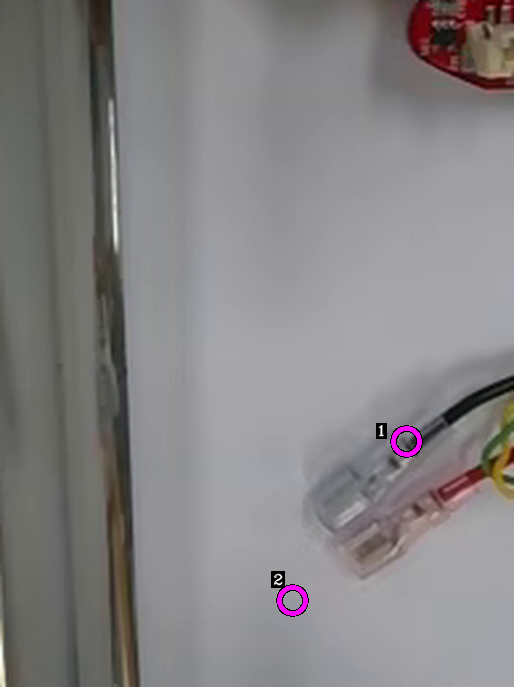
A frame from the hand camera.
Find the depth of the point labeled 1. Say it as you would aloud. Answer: Six inches
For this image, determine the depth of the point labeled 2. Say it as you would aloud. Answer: Six inches
